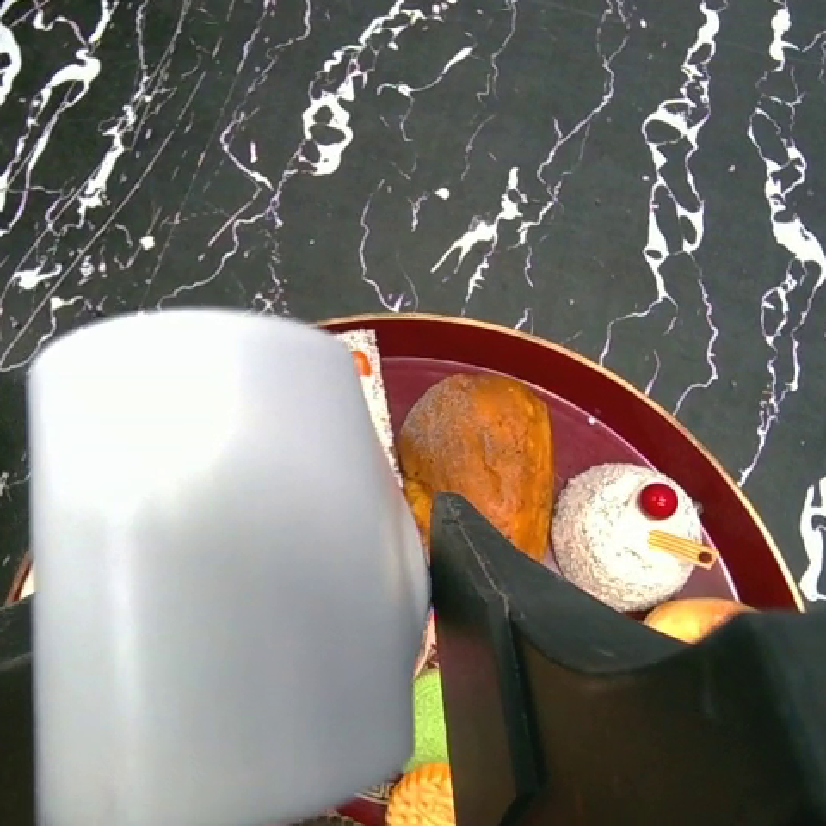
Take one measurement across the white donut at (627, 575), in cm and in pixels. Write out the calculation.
True size: about 5.3 cm
Opposite edges: (560, 495), (691, 572)
Size in the image = sqrt((691 - 560)^2 + (572 - 495)^2) = 152 px
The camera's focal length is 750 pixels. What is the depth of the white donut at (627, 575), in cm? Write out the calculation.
Depth = focal length * true size / size in the image = 750 * 5.3 / 152 = 26.2 cm
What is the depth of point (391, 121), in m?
0.350
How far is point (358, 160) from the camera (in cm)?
34.6
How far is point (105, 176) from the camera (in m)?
0.349
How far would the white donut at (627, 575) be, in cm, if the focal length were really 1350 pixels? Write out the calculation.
Depth = focal length * true size / size in the image = 1350 * 5.3 / 152 = 47.1 cm
